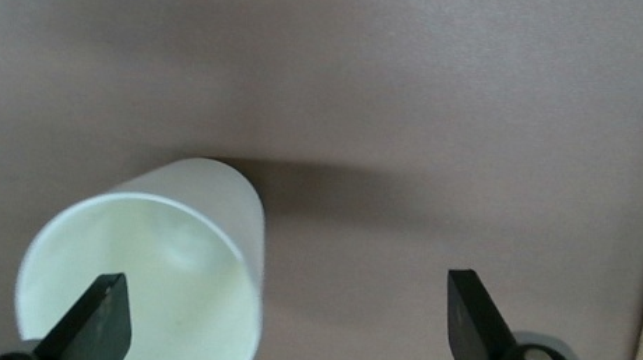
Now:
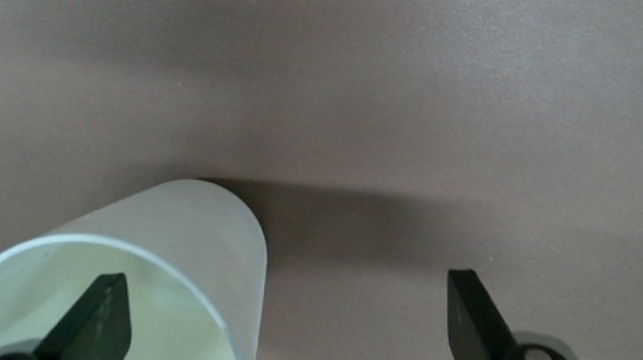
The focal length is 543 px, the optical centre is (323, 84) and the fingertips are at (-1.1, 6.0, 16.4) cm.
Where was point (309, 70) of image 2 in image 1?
[298, 66]
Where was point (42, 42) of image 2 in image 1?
[71, 42]
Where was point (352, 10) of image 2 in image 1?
[334, 17]
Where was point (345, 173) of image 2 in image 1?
[329, 152]
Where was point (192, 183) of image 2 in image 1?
[200, 161]
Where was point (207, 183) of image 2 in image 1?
[213, 161]
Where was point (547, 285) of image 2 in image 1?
[492, 243]
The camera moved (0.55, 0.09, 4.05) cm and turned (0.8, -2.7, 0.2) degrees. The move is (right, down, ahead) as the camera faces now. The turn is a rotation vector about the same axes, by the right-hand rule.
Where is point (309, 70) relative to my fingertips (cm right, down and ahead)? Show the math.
Same point in image 1: (298, 66)
Lens distortion: small
Without the rotation = (298, 66) rotated by (-0.8, 2.7, -0.2) degrees = (324, 74)
Parallax in x = 324 - 309 = 15 px
Pixels from centre = 324 - 323 = 1 px
Depth = (focal length · move right - pixels from centre · move ahead) / parallax = (543 · 0.55 - 1 · 4.05) / 15 = (298.65 - 4.05) / 15 = 294.6 / 15 = 19.6 cm
Right of the camera = (x - centre x) · depth / focal length = (309 - 323) · 19.6 / 543 = -0.5 cm
Down from the camera = (y - centre y) · depth / focal length = (70 - 84) · 19.6 / 543 = -0.5 cm
From the fingertips = (right, down, depth) - fingertips = (-0.5, -0.5, 19.6) - (-1.1, 6.0, 16.4) = (0.6, -6.5, 3.2) cm
Would closing now pinch that exact spot? no
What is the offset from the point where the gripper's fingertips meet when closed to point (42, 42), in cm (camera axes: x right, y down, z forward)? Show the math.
Same point in image 1: (71, 42)
Lens distortion: small
Without the rotation = (71, 42) rotated by (-0.8, 2.7, -0.2) degrees = (102, 51)
Parallax in x = 102 - 42 = 60 px
Pixels from centre = 102 - 323 = -221 px
Depth = (focal length · move right - pixels from centre · move ahead) / parallax = (543 · 0.55 - (-221) · 4.05) / 60 = (298.65 - (-895.05)) / 60 = 1193.7 / 60 = 19.9 cm
Right of the camera = (x - centre x) · depth / focal length = (42 - 323) · 19.9 / 543 = -10.3 cm
Down from the camera = (y - centre y) · depth / focal length = (42 - 84) · 19.9 / 543 = -1.5 cm
From the fingertips = (right, down, depth) - fingertips = (-10.3, -1.5, 19.9) - (-1.1, 6.0, 16.4) = (-9.2, -7.5, 3.5) cm
Would closing now pinch that exact spot? no
